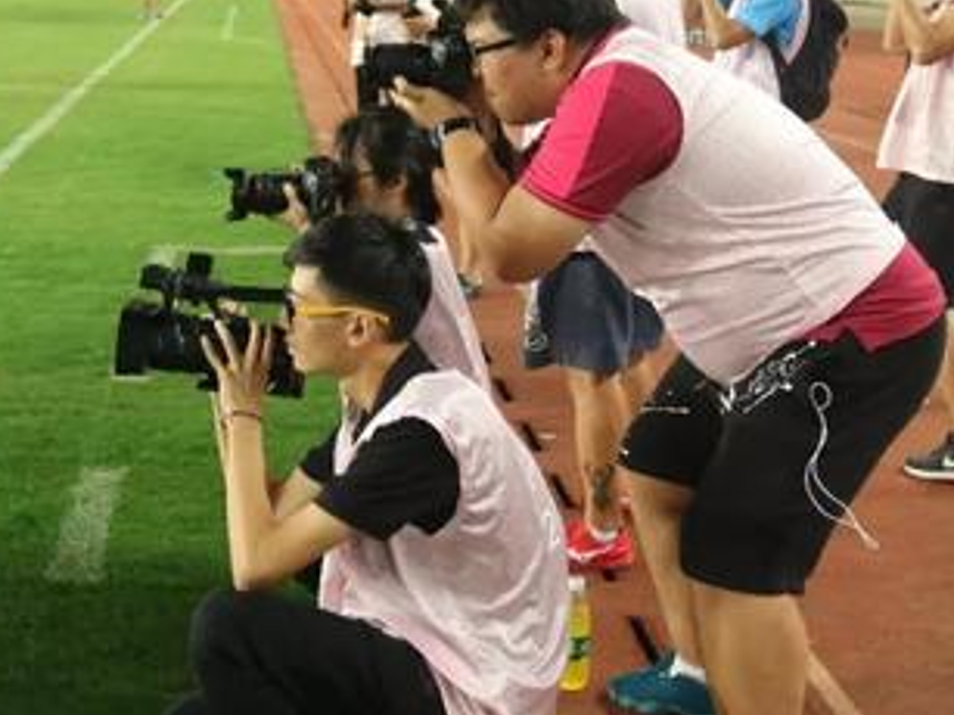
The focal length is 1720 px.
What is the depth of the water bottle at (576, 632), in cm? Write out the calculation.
Opposite edges: (583, 575), (573, 692)
Real span: about 28.8 cm
Apparent span = sqrt((583 - 573)^2 + (692 - 575)^2) = 117 px
Depth = focal length * real span / apparent span = 1720 * 28.8 / 117 = 423.4 cm
